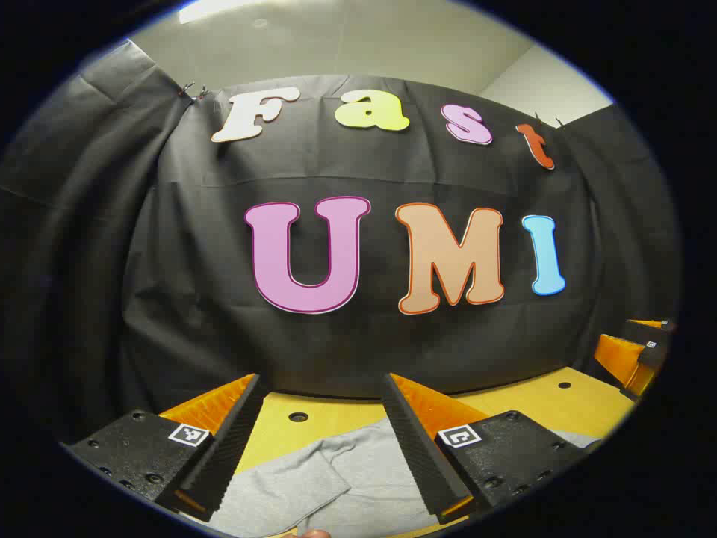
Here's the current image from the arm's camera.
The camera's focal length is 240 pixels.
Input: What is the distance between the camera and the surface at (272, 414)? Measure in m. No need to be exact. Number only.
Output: 0.48
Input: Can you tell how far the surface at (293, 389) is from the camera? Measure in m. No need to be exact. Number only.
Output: 0.58
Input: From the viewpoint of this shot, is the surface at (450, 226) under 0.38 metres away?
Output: No.
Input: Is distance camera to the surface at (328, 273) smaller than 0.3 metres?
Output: No.
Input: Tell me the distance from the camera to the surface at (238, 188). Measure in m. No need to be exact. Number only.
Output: 0.56
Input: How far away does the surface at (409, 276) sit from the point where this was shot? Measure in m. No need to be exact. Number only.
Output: 0.58
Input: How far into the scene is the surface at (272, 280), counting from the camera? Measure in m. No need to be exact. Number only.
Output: 0.56
